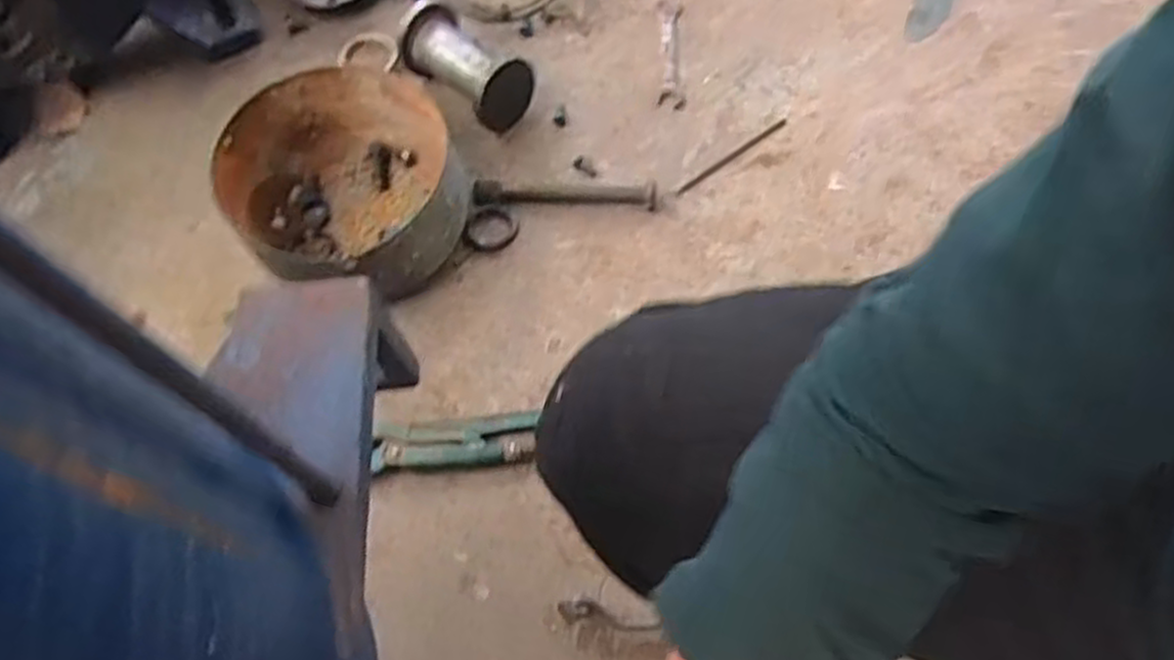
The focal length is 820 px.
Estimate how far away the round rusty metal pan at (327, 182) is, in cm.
93.4
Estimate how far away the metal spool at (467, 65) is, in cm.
100.0
